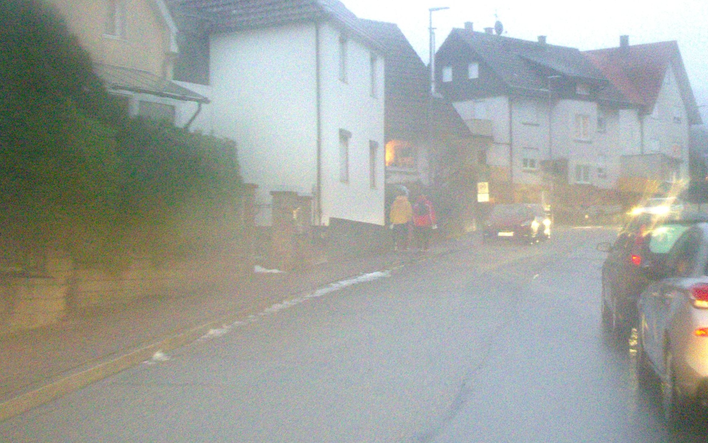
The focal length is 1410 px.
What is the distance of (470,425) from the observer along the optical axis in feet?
32.5

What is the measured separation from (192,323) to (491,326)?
3.89 metres

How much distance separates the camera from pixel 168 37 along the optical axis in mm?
34263

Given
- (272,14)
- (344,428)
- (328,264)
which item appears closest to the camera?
(344,428)

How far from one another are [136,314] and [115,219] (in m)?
1.43

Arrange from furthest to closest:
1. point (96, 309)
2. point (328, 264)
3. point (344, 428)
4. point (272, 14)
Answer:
1. point (272, 14)
2. point (328, 264)
3. point (96, 309)
4. point (344, 428)

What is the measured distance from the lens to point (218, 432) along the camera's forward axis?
31.2 feet

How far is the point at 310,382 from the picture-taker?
12108 millimetres

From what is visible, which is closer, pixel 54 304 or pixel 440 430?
pixel 440 430

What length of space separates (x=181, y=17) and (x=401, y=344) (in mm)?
20166

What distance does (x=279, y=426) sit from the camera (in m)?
9.80

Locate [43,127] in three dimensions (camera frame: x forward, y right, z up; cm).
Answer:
(1485, -326, 98)

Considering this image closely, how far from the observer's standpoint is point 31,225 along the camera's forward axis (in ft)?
48.6

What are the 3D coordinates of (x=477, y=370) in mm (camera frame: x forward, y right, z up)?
(13538, 1187, -1420)

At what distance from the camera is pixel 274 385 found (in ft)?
39.5

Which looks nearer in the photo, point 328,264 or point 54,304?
point 54,304

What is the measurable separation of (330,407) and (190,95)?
73.8 feet

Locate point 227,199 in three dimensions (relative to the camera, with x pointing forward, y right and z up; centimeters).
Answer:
(2293, -206, 36)

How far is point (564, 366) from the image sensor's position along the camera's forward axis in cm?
1378

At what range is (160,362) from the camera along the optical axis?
43.7ft

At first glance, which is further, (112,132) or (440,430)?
(112,132)

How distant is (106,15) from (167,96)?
7.81ft

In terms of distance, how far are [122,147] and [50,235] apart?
10.6 ft
